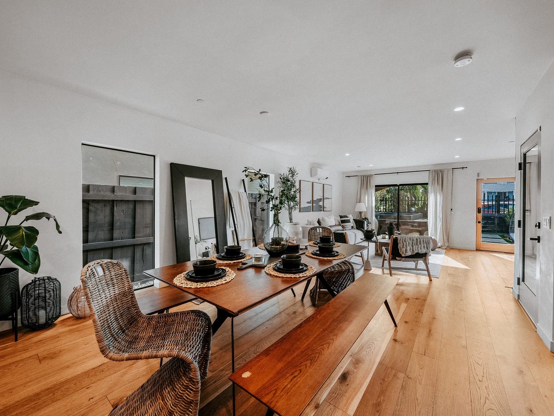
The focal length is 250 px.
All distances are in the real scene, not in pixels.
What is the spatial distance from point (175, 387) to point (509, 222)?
25.9ft

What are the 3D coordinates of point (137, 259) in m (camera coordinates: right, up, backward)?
(-1.90, -0.70, -3.39)

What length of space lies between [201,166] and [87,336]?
8.49 feet

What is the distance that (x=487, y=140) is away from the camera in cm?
444

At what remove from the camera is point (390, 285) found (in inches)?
92.5

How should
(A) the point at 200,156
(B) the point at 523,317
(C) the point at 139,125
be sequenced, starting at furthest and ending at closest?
(A) the point at 200,156
(C) the point at 139,125
(B) the point at 523,317

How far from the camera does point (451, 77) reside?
2.27 meters

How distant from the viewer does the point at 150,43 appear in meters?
1.90

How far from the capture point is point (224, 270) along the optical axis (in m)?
1.65

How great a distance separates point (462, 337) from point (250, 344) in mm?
1920

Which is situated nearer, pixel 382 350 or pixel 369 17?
pixel 369 17

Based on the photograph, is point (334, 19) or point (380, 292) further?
point (380, 292)

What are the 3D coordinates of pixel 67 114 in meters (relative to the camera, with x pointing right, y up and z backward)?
(-2.27, 1.01, -2.71)

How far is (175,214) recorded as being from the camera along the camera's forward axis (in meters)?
3.57

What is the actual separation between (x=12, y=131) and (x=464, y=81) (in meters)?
4.39

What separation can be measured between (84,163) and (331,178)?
643 cm

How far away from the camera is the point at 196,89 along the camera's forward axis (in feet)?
8.63

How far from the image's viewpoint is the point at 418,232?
7.23 m

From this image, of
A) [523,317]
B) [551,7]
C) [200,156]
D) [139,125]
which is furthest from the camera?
[200,156]

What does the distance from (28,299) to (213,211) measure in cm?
227

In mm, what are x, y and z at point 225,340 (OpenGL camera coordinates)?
(-458, -1179, -2194)

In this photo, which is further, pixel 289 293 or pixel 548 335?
pixel 289 293

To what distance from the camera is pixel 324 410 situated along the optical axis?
1.43 meters
